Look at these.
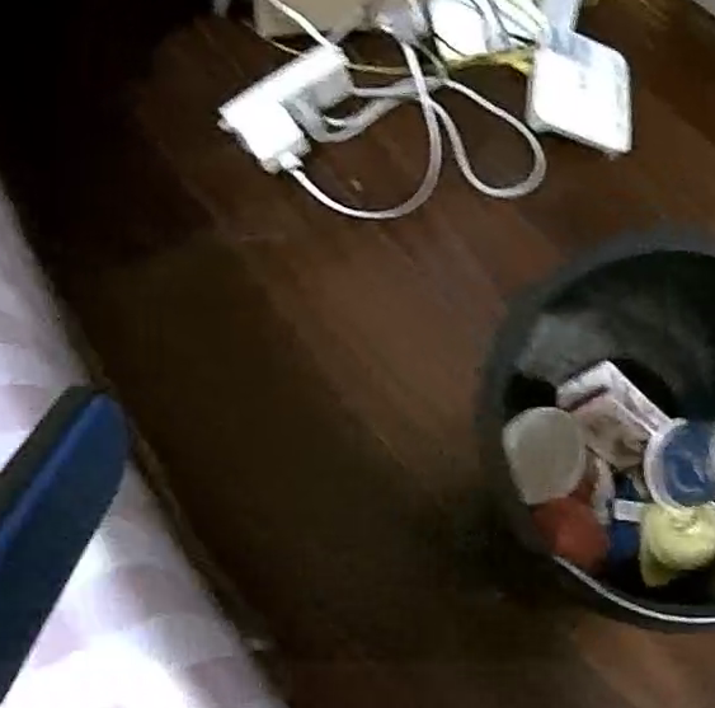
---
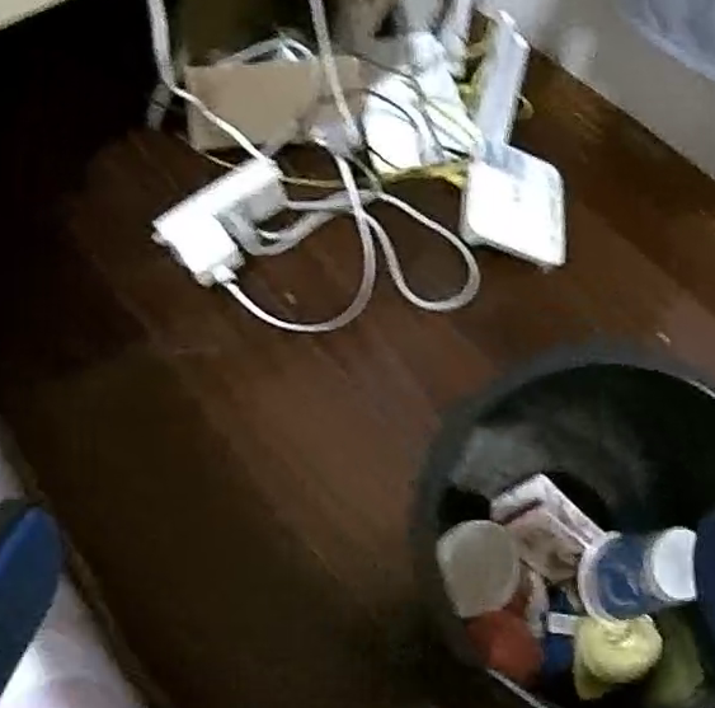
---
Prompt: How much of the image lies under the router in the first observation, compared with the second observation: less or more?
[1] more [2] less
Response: [1]

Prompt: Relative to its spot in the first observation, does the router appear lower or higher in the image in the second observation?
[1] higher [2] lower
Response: [2]

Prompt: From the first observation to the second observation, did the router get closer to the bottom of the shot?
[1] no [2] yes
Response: [2]

